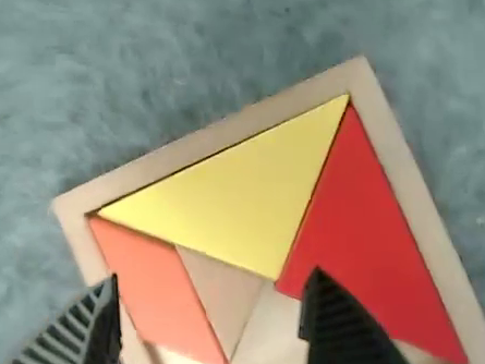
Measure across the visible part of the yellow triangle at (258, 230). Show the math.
Real size ≈ 4.6 cm
Opposite edges: (221, 152), (279, 275)
Size in the image = √((279 − 221)² + (275 − 152)²) = 136 px
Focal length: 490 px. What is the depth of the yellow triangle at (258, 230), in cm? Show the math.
Distance from the camera = focal length × real size ÷ size in the image = 490 × 4.6 ÷ 136 = 16.6 cm
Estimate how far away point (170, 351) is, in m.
0.180
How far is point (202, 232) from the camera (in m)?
0.170
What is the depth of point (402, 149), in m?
0.162
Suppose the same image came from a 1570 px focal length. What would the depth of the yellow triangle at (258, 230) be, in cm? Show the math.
Distance from the camera = focal length × real size ÷ size in the image = 1570 × 4.6 ÷ 136 = 53.1 cm
